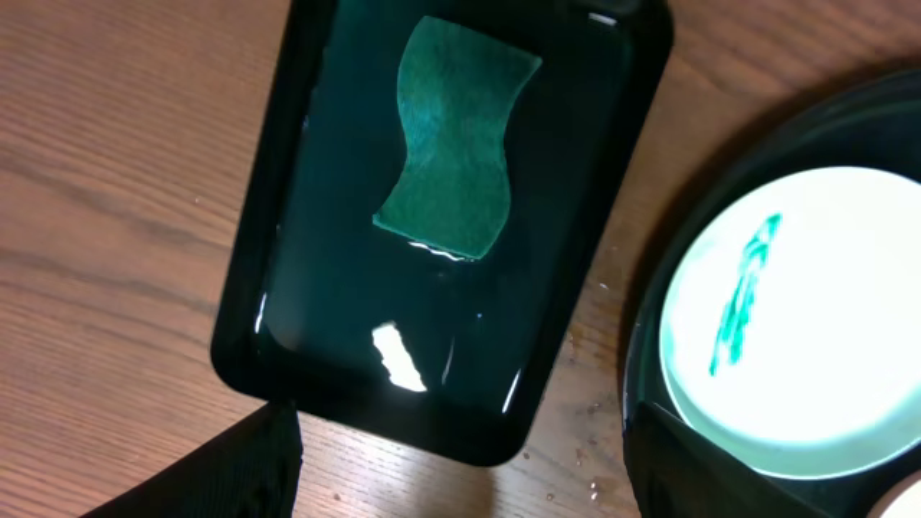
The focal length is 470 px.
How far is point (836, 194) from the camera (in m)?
0.27
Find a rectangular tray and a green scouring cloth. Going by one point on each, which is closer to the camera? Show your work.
Rectangular tray: at (331, 279), depth: about 29.0 cm
Green scouring cloth: at (465, 72), depth: about 24.3 cm
Depths: 24.3 < 29.0
Answer: green scouring cloth
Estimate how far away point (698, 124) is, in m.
0.27
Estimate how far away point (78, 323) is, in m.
0.30
